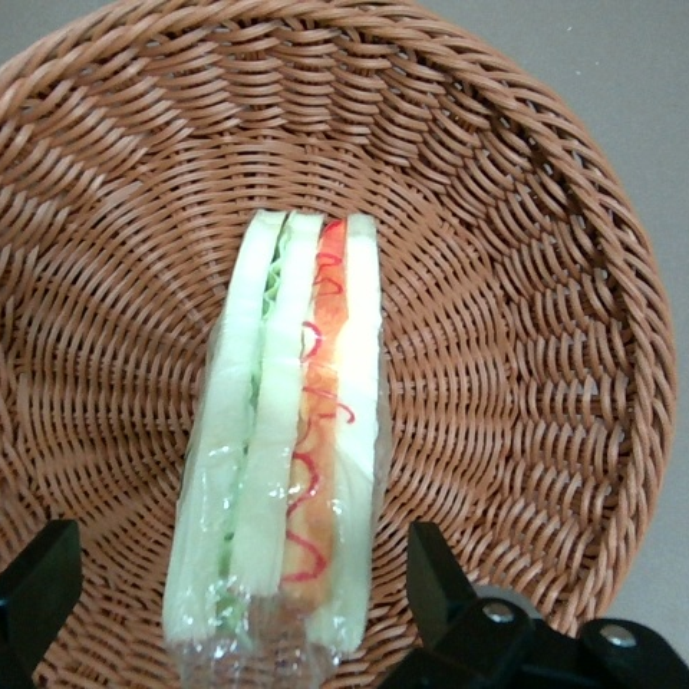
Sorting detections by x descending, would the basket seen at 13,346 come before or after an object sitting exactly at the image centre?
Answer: after
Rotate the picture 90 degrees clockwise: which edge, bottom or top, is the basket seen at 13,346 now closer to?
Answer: top
